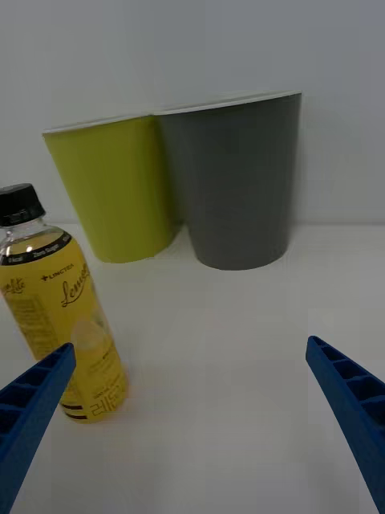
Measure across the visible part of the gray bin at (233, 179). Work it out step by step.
Physical size ≈ 16.2 cm
Edges: (178, 194), (293, 175)
Size in the image = sqrt((293 - 178)^2 + (194 - 175)^2) = 117 px
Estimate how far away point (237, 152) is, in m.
0.38
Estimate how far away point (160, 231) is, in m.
0.56
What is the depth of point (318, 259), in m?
0.46
